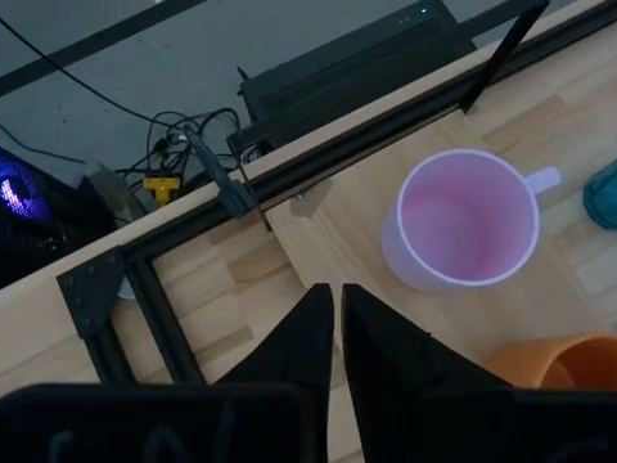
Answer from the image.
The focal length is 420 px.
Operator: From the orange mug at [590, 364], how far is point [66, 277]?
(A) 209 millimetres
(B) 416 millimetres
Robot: (B)
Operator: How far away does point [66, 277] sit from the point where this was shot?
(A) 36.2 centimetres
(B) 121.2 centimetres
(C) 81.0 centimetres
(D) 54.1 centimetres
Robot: (A)
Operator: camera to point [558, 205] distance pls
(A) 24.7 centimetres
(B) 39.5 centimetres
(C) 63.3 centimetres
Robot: (B)
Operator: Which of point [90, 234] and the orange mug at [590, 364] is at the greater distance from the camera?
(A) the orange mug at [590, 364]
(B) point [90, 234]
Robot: (B)
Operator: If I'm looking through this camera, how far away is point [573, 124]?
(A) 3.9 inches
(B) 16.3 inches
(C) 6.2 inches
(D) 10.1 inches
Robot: (B)
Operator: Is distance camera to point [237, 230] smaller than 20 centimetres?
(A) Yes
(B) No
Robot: (B)
